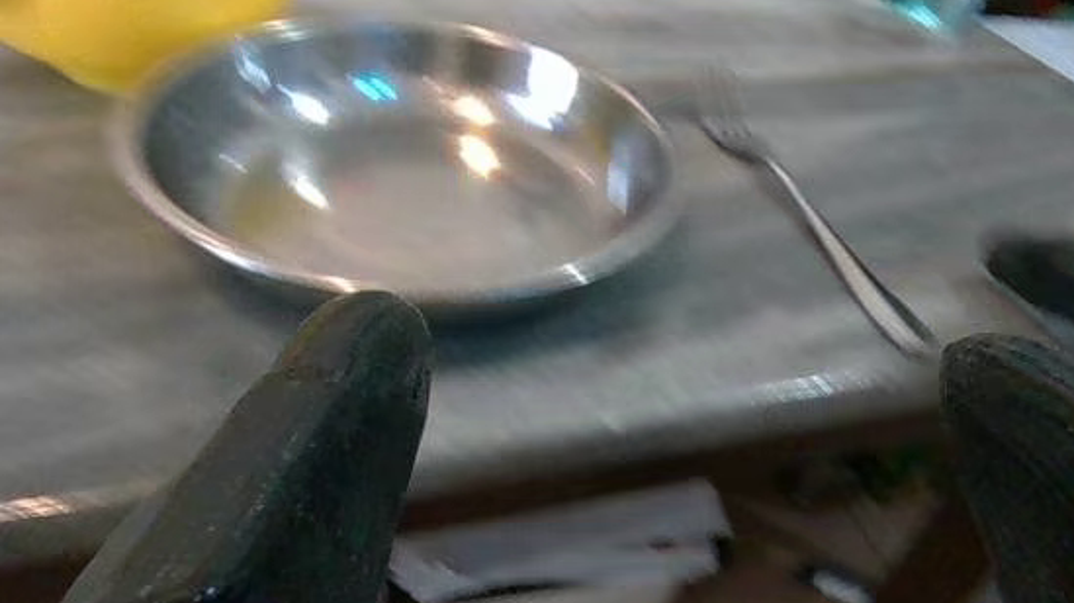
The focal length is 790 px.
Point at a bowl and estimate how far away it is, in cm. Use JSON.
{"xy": [402, 155], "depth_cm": 27.2}
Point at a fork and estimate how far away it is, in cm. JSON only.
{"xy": [812, 226], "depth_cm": 29.6}
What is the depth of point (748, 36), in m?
0.44
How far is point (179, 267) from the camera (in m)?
0.22
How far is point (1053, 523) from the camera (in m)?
0.07
